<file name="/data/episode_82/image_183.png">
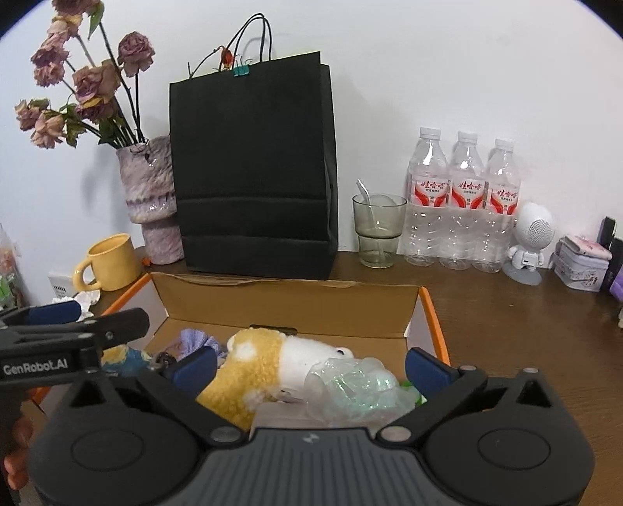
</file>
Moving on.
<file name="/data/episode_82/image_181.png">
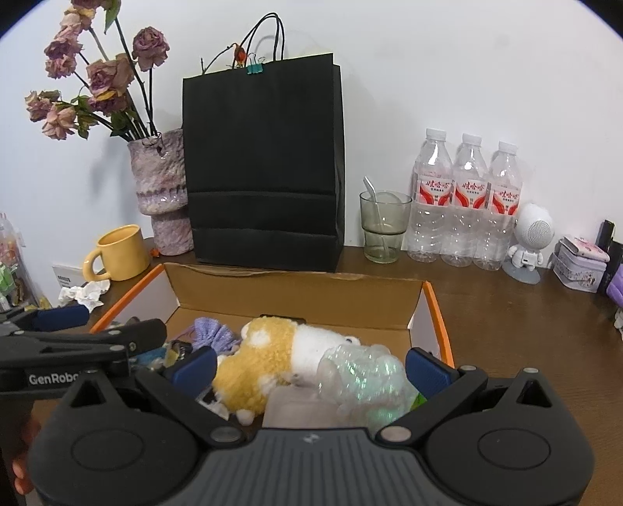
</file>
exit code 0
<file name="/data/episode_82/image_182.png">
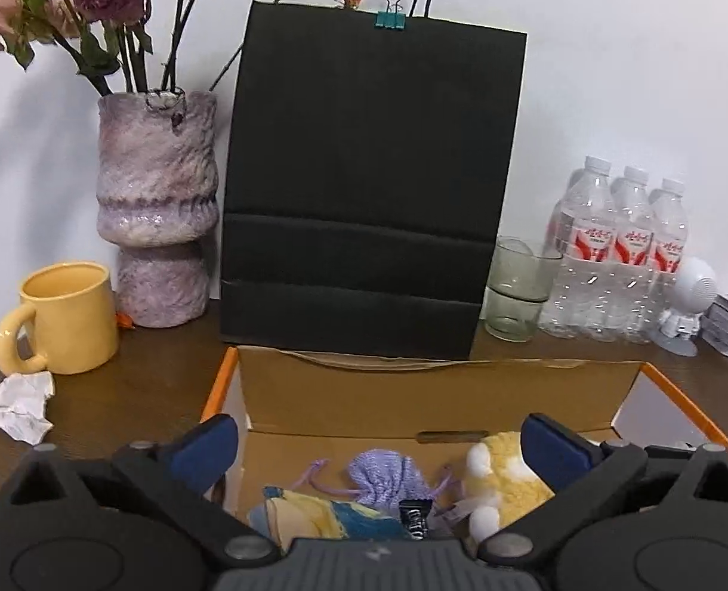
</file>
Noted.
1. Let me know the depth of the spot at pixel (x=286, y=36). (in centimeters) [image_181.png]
around 36.7 cm
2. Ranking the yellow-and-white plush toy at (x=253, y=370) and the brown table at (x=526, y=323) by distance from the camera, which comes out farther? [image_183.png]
the brown table
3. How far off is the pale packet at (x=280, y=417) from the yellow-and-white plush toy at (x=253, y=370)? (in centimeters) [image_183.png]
around 4.6 cm
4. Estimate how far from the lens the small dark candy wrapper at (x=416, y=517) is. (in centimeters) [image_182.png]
around 19.1 cm
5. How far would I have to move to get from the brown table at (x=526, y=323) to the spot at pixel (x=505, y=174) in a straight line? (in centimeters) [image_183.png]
around 22.9 cm
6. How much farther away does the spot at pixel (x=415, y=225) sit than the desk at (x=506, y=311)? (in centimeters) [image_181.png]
around 10.1 cm
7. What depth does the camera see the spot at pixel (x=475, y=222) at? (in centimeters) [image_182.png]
around 39.7 cm
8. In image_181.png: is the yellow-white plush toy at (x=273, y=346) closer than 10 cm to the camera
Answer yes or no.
no
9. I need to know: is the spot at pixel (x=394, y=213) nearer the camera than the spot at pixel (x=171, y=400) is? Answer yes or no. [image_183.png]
no
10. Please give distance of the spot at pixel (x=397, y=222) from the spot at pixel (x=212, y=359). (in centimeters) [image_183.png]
around 37.1 cm
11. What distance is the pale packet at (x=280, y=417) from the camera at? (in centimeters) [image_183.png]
around 19.4 cm
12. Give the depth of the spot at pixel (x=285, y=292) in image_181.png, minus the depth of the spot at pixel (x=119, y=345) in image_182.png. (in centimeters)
-6.6 cm
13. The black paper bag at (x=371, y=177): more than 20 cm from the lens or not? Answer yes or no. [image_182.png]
yes
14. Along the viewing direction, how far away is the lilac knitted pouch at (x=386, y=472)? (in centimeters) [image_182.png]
around 24.3 cm
